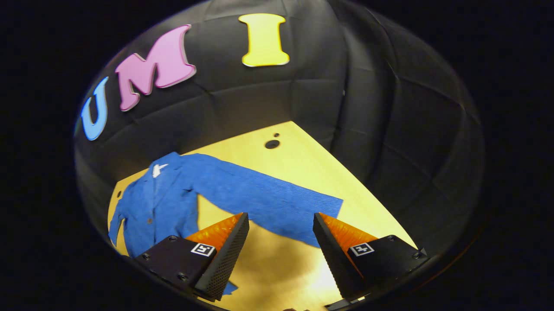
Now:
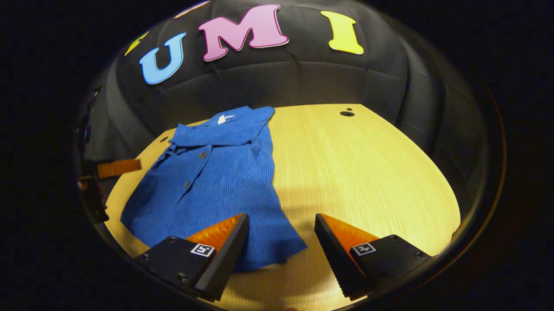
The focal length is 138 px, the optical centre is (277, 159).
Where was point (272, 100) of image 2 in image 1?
[197, 140]
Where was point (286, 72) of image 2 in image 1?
[200, 108]
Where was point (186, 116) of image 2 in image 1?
[128, 167]
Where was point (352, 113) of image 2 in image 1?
[278, 141]
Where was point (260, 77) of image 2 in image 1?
[176, 119]
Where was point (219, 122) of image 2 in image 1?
[154, 174]
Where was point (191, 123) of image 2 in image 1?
[135, 174]
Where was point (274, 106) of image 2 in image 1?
[200, 146]
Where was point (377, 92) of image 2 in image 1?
[310, 103]
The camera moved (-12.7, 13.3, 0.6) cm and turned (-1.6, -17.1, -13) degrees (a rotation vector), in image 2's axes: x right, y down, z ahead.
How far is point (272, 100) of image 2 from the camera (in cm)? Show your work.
In image 1: (197, 140)
Lens distortion: too large to triangulate
Depth by eye ≈ 55.9 cm
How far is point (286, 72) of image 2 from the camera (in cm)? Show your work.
In image 1: (200, 108)
Lens distortion: too large to triangulate
Depth by eye ≈ 45.0 cm
